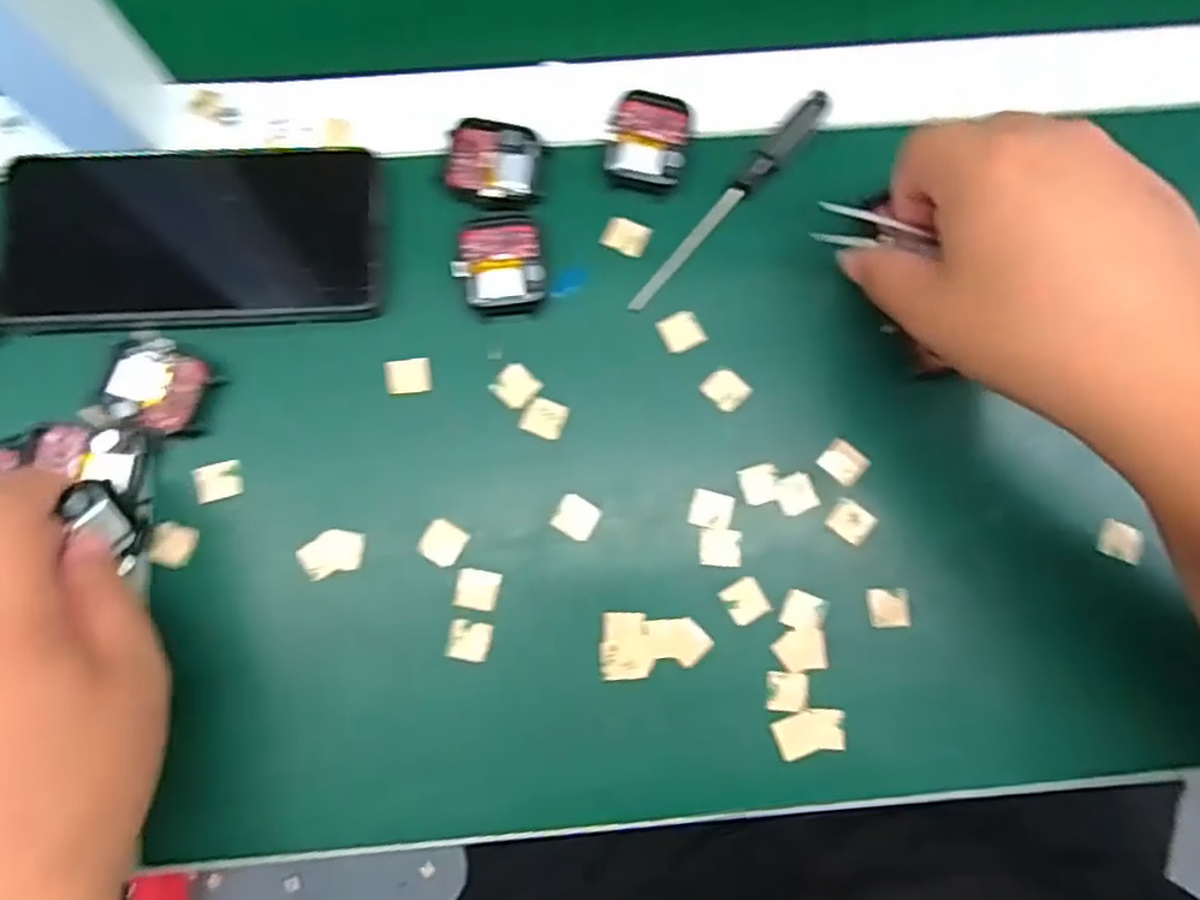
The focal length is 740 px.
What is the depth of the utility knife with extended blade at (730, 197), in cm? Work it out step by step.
Opposite edges: (828, 95), (627, 307)
True size ≈ 13.2 cm
Size in the image = √((828 - 627)² + (307 - 95)²) = 292 px
Distance = focal length × true size / size in the image = 740 × 13.2 / 292 = 33.5 cm
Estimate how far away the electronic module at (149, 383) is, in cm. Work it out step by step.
Opposite edges: (111, 365), (201, 405)
True size ≈ 4.2 cm
Size in the image = √((201 - 111)² + (405 - 365)²) = 98 px
Distance = focal length × true size / size in the image = 740 × 4.2 / 98 = 31.7 cm
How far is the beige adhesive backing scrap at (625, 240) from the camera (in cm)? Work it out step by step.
Opposite edges: (604, 227), (647, 246)
True size ≈ 2.1 cm
Size in the image = √((647 - 604)² + (246 - 227)²) = 47 px
Distance = focal length × true size / size in the image = 740 × 2.1 / 47 = 33.1 cm
